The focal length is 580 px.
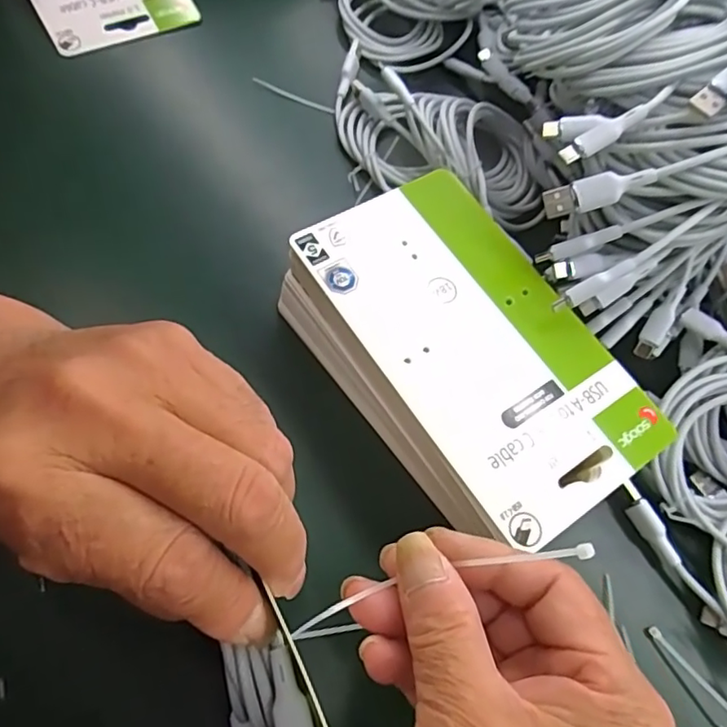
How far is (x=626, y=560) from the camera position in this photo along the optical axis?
0.292 m

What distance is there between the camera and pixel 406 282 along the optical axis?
0.280m

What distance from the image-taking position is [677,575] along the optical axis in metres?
0.286

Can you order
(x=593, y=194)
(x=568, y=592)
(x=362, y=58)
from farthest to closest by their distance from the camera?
(x=362, y=58)
(x=593, y=194)
(x=568, y=592)

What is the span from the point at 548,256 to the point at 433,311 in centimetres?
6.4

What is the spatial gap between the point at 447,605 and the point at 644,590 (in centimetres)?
15.6

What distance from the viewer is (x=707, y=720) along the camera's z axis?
10.38 inches

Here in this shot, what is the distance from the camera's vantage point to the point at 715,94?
0.237m

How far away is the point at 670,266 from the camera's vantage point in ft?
0.927

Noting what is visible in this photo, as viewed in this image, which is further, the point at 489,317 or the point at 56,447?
the point at 489,317

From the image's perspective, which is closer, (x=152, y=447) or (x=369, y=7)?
(x=152, y=447)

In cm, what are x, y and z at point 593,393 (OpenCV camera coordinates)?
(10.6, 1.4, 26.5)

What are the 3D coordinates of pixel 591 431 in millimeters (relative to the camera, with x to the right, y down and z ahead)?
(102, 30, 258)

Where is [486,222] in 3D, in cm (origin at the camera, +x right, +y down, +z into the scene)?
(6.6, -7.5, 30.9)

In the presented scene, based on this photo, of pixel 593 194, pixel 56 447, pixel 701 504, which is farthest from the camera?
pixel 701 504

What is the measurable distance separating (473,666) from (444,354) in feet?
0.438

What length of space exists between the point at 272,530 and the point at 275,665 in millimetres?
51

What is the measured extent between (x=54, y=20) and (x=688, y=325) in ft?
1.466

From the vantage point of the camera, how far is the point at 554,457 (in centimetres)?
25.1

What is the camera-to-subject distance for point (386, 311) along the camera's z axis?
27.0cm

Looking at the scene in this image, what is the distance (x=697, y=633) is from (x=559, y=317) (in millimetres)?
170

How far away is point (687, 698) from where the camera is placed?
0.875 ft
